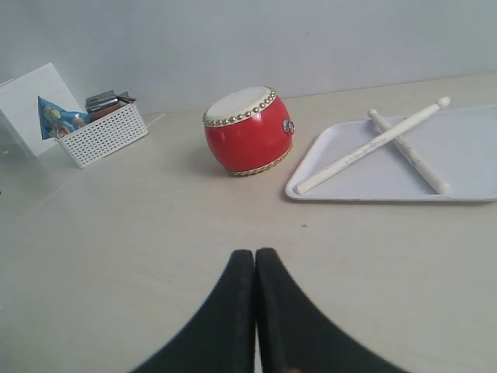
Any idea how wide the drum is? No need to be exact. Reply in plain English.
Roughly 14 cm.
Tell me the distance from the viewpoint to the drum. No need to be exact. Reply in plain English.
Roughly 57 cm from the viewpoint.
